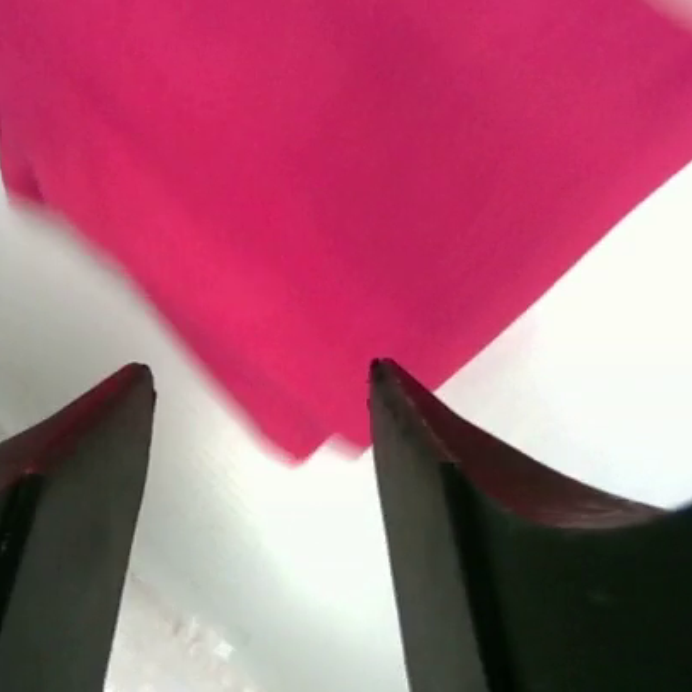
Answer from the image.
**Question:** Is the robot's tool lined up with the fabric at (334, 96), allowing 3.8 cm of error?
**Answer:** nope

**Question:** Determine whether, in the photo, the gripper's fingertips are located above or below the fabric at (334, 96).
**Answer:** below

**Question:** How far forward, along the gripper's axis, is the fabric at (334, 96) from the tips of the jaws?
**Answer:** 19.2 cm

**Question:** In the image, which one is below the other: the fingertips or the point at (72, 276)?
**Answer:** the fingertips

